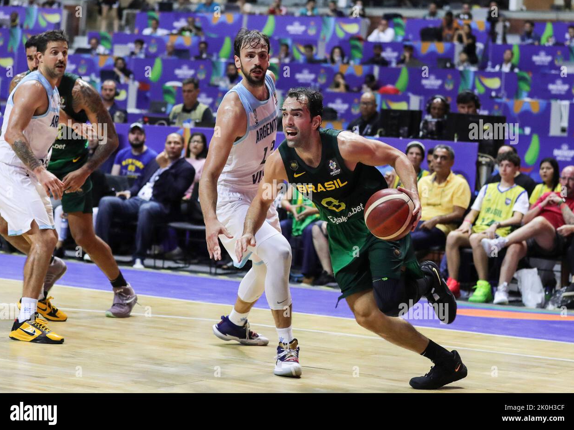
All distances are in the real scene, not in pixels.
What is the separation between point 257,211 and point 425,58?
13040mm

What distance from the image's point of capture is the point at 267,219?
18.0ft

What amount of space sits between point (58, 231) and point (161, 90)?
6.19 meters

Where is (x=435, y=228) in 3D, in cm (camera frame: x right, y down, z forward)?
(156, 14, 890)

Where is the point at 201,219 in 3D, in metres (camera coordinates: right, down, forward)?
(-1.01, 0.05, 9.98)

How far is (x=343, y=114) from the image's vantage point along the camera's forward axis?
14083 mm

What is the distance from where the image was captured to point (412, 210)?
14.2 feet

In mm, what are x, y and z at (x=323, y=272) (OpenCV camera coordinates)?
(400, 630, 9274)

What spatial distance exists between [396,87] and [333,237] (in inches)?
435

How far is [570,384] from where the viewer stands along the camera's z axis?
15.7ft

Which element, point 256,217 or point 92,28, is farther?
point 92,28

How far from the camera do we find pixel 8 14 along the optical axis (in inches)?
826

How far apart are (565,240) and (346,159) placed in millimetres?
4560

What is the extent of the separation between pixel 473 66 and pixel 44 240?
12479 millimetres

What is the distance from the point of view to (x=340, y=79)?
1525cm

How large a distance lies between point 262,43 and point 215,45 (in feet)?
45.3

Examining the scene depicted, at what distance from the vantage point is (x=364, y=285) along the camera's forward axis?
466cm

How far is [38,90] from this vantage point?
575cm

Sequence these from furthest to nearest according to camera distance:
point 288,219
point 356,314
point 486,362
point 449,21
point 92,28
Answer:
1. point 92,28
2. point 449,21
3. point 288,219
4. point 486,362
5. point 356,314

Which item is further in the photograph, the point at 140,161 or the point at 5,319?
the point at 140,161

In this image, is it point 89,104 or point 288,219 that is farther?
point 288,219

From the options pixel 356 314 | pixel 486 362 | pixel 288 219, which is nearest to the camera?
pixel 356 314

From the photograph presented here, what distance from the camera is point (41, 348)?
5.38 metres
